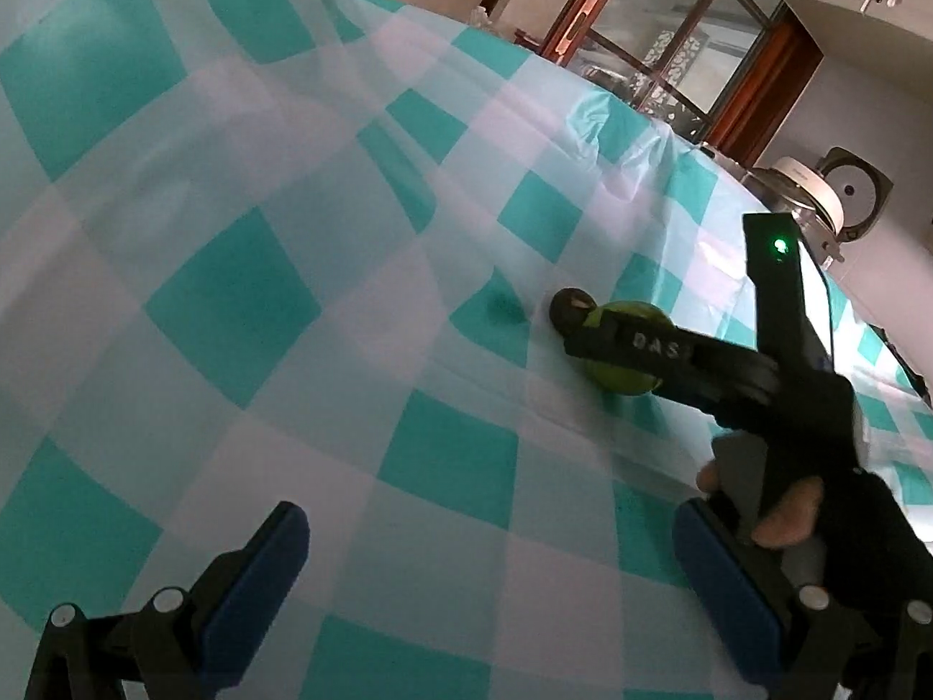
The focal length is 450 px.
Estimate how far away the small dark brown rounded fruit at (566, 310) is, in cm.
32.3
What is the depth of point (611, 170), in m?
0.33
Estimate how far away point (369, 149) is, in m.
0.17
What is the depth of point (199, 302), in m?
0.13
